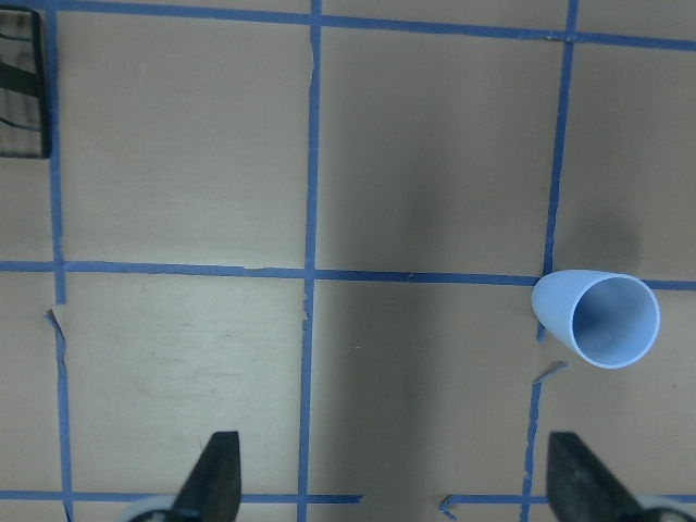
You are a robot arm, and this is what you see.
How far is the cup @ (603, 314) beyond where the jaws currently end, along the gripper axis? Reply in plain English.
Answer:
12.6 inches.
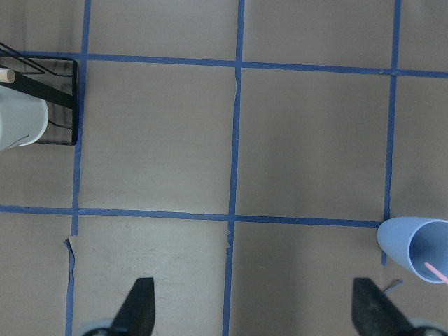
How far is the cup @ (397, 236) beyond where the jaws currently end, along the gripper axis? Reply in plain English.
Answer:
10.8 inches.
